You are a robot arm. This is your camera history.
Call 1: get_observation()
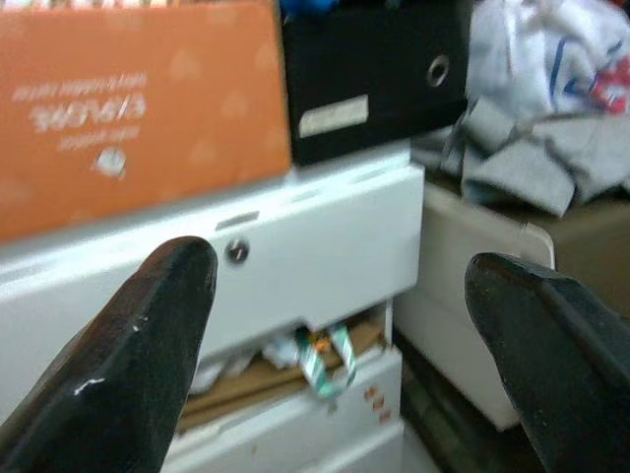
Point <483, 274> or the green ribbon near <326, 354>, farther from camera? the green ribbon near <326, 354>
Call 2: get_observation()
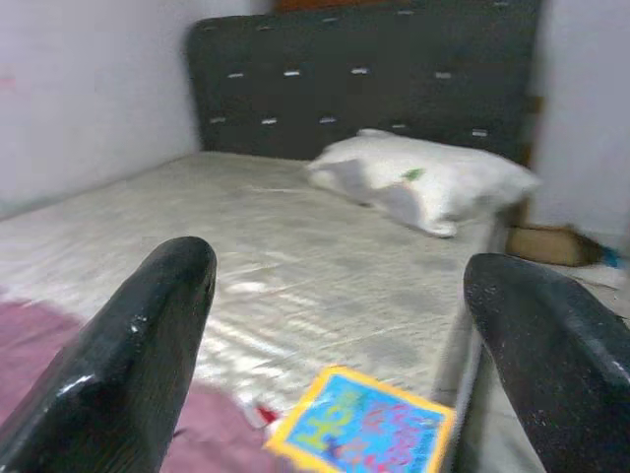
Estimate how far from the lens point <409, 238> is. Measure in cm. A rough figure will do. 95 centimeters
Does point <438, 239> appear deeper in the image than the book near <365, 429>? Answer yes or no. yes
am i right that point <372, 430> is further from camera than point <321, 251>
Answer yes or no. no
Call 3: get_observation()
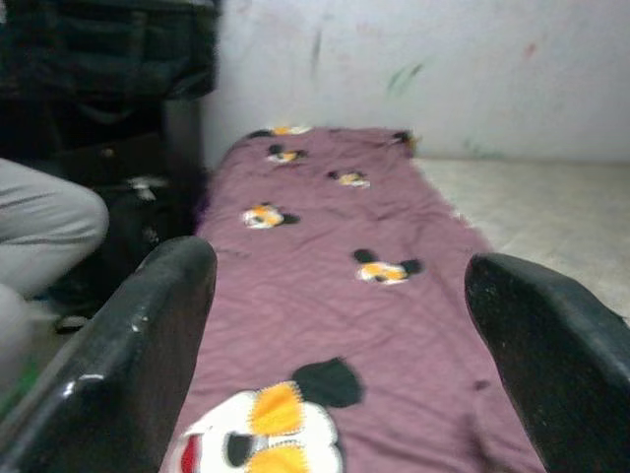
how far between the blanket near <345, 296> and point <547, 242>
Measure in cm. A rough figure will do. 55 centimeters
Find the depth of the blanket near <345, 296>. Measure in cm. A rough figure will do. 69 centimeters
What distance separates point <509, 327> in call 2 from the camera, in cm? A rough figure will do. 8 centimeters
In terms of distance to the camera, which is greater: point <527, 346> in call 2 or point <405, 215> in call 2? point <405, 215> in call 2
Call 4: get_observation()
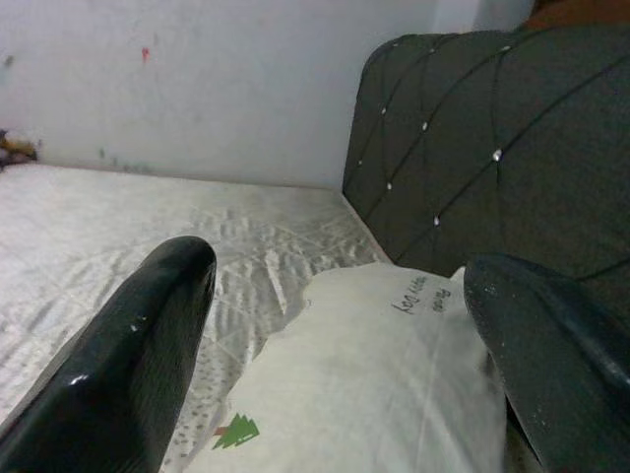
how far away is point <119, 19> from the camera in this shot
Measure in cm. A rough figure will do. 117 centimeters
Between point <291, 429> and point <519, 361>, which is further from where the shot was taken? point <291, 429>
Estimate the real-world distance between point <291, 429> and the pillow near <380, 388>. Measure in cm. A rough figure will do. 10 centimeters
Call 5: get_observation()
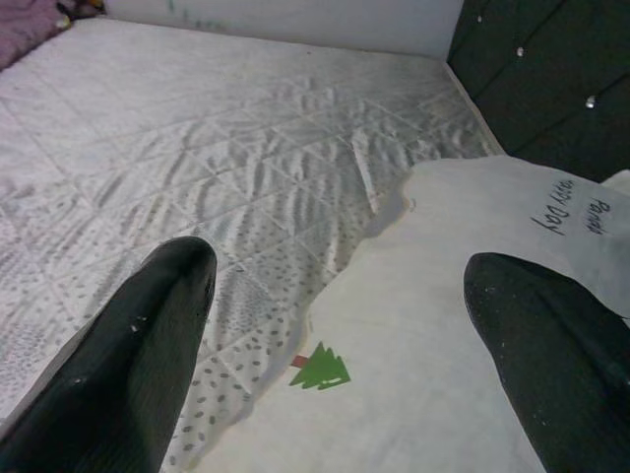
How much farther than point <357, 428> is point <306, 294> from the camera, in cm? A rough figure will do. 25 centimeters
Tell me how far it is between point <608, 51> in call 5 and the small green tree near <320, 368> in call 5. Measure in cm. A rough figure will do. 61 centimeters
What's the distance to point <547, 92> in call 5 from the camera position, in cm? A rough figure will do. 69 centimeters
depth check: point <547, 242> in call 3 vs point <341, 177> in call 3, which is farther point <341, 177> in call 3
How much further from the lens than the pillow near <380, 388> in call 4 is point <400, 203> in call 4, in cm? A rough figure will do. 58 centimeters
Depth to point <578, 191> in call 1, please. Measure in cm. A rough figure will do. 34 centimeters
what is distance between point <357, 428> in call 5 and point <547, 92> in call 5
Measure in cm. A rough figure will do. 69 centimeters
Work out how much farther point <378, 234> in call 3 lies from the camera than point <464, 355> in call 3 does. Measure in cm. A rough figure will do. 32 centimeters
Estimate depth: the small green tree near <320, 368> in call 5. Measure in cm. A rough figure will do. 30 centimeters
